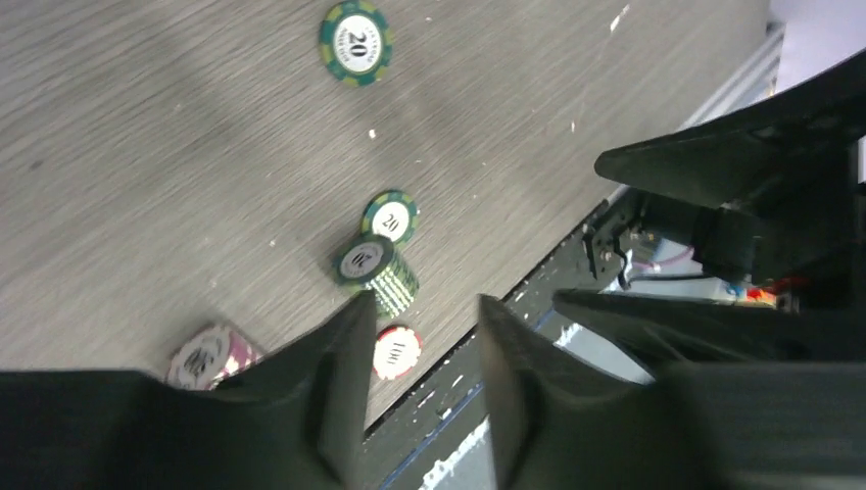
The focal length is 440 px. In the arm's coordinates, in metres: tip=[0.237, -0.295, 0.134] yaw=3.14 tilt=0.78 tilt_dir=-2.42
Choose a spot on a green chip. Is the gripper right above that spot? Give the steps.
Green chip: at (391, 216)
Where the gripper would land: (295, 215)
Offset right in the picture ≈ 0.059 m
Offset up in the picture ≈ -0.012 m
Picture right, in the arm's axes = (cos(yaw), sin(yaw)) = (cos(3.14), sin(3.14)) = (-1.000, 0.002)
Picture up, in the arm's axes = (-sin(yaw), cos(yaw)) = (-0.002, -1.000)
Move = offset right · picture right + offset up · picture up = 0.059 · (-1.000, 0.002) + (-0.012) · (-0.002, -1.000) = (-0.059, 0.012) m
Target = tip + move = (0.237, -0.295) + (-0.059, 0.012) = (0.178, -0.283) m
Distance to move = √((-0.059)² + 0.012²) = 0.060 m
Lined up (within 0.02 m)? 0.060 ≥ 0.02, so no
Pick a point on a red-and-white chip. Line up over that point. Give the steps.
Red-and-white chip: at (396, 352)
Where the gripper would land: (295, 215)
Offset right in the picture ≈ 0.062 m
Offset up in the picture ≈ -0.116 m
Picture right, in the arm's axes = (cos(yaw), sin(yaw)) = (cos(3.14), sin(3.14)) = (-1.000, 0.002)
Picture up, in the arm's axes = (-sin(yaw), cos(yaw)) = (-0.002, -1.000)
Move = offset right · picture right + offset up · picture up = 0.062 · (-1.000, 0.002) + (-0.116) · (-0.002, -1.000) = (-0.062, 0.116) m
Target = tip + move = (0.237, -0.295) + (-0.062, 0.116) = (0.175, -0.179) m
Distance to move = √((-0.062)² + 0.116²) = 0.132 m
Lined up to begin with (within 0.02 m)? 0.132 ≥ 0.02, so no
